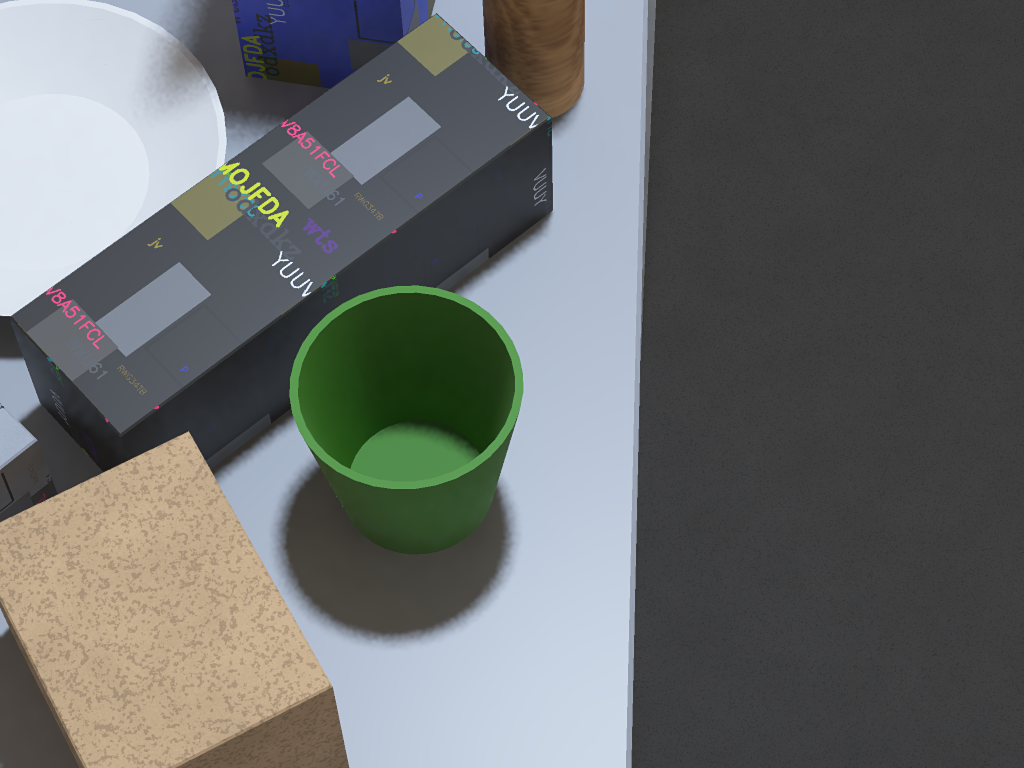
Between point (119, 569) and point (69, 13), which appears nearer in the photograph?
point (119, 569)

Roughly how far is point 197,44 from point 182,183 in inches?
3.16

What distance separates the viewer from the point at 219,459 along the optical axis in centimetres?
100.1

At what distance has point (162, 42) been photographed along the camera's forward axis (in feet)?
3.521

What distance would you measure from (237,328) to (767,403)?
1.137 meters

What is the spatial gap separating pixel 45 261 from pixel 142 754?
0.257m

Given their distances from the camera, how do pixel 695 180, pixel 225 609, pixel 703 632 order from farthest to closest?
pixel 695 180
pixel 703 632
pixel 225 609

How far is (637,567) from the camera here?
1985 mm

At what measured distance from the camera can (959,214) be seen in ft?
7.005

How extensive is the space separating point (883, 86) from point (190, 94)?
1.225 meters

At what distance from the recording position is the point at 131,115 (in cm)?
107.8

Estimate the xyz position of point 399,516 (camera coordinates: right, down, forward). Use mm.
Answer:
(-40, 47, 939)

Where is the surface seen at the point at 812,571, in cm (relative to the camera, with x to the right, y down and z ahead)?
(22.7, 14.1, 198.0)

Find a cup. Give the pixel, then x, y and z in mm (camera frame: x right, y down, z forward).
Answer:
[409,412], at (-39, 11, 1002)

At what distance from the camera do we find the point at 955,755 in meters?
1.905

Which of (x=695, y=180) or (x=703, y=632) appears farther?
(x=695, y=180)

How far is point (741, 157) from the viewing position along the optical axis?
2.167 meters

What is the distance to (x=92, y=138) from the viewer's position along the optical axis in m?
1.074
